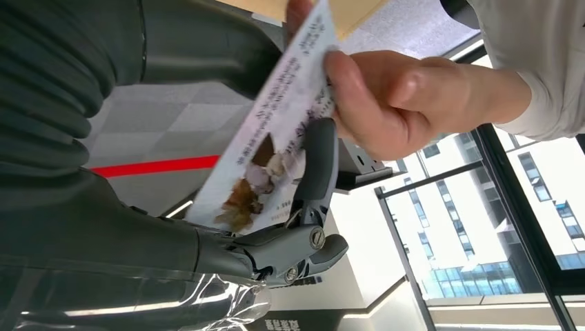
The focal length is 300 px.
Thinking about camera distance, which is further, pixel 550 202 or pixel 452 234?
pixel 452 234

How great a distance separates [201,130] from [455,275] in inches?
131.07

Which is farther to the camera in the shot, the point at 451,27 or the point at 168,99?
the point at 451,27

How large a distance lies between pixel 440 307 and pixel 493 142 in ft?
6.99

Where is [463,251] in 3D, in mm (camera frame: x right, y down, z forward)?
(2009, 962, 3447)

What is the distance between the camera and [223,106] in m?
2.40

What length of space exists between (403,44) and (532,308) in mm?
3026

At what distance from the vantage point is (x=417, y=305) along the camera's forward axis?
3643 millimetres

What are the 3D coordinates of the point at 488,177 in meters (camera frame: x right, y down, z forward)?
(2.145, 0.092, 3.214)

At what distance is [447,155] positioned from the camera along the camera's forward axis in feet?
11.50

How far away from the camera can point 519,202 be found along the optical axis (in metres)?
2.85

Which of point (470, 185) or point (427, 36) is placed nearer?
point (427, 36)

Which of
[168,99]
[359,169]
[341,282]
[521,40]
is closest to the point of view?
[521,40]

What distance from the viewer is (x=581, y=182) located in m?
2.69

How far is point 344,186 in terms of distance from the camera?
1.13m

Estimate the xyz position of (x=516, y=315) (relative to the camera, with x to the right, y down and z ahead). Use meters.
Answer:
(2.424, 1.583, 3.176)

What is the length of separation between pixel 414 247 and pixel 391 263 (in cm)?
46.2

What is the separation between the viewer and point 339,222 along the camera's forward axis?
3218 millimetres

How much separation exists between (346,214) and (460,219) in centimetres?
135.5

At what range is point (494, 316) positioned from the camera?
3.31 meters

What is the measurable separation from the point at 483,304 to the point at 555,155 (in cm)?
180.4

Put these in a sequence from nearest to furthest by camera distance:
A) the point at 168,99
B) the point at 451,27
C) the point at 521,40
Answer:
the point at 521,40 < the point at 168,99 < the point at 451,27

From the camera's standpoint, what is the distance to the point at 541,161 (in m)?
2.87
